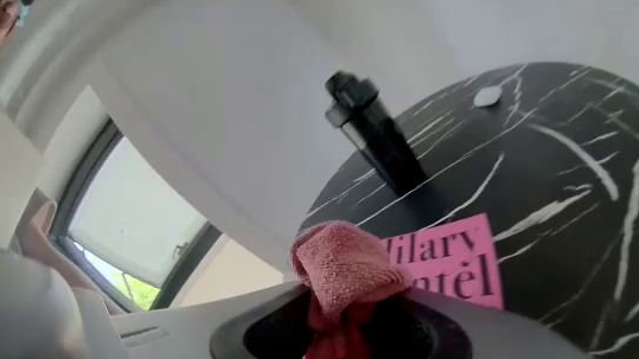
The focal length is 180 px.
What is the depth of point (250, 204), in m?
0.671
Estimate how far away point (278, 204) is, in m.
0.722
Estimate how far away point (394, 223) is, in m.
0.272
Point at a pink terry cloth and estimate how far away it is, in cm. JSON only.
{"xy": [337, 260], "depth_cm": 7.5}
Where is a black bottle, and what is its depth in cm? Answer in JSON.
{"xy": [358, 113], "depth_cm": 23.1}
